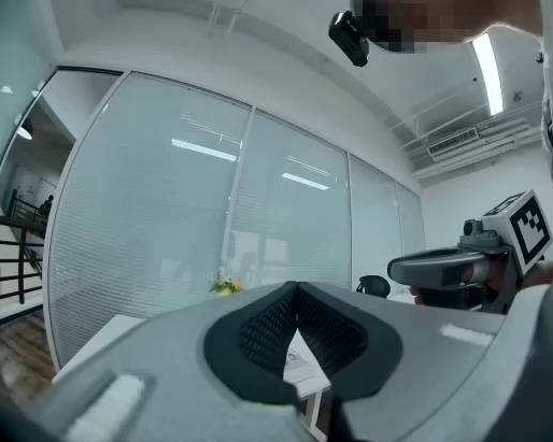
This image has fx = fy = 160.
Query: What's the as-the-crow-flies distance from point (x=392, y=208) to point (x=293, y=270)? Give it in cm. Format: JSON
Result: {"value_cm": 167.2}
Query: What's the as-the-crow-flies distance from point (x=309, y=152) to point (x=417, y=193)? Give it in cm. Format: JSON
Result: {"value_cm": 265.7}
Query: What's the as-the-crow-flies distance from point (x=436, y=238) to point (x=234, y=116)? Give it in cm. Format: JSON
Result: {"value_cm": 360.0}
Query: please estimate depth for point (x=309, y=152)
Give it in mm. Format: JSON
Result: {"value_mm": 1345}
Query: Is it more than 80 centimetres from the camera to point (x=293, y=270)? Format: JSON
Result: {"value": true}
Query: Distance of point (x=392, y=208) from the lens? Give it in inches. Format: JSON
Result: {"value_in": 72.7}
